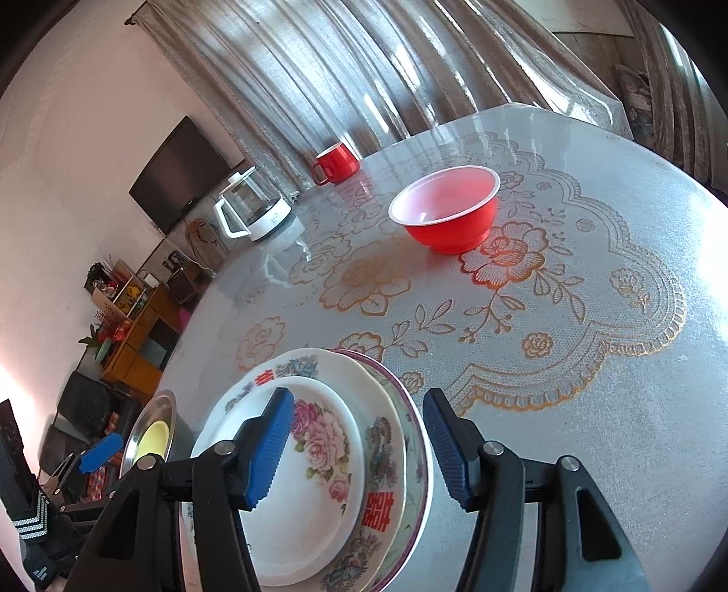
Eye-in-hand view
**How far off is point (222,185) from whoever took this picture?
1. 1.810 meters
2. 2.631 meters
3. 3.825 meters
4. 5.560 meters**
1

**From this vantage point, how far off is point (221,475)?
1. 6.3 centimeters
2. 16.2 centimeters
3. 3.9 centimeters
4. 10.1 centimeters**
1

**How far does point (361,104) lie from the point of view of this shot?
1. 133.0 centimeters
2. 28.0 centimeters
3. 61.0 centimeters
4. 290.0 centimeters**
1

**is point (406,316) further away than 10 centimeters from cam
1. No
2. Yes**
2

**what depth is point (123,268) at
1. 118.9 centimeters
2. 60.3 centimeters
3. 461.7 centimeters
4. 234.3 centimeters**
4

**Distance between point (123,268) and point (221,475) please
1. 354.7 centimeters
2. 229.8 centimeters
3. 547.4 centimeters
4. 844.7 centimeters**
1

